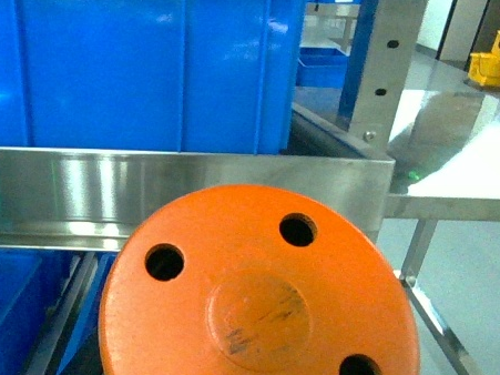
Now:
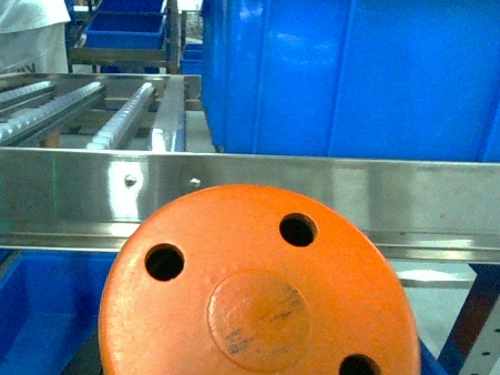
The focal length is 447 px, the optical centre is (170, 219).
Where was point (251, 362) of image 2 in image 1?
moved
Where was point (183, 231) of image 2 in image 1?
moved
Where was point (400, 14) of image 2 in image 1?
[66, 4]
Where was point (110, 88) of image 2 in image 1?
hidden
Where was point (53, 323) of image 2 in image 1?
out of view
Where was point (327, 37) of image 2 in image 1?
[2, 27]
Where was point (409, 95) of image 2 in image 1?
[97, 85]
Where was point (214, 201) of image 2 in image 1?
moved
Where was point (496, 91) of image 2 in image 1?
[180, 80]
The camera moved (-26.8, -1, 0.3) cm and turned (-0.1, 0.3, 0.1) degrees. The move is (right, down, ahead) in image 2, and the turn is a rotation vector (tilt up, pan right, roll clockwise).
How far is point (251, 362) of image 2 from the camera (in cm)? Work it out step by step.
In image 1: it moved, so can't triangulate
Depth by eye ≈ 6.4 cm
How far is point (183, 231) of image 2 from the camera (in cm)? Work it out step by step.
In image 1: it moved, so can't triangulate
Depth by eye ≈ 6.9 cm
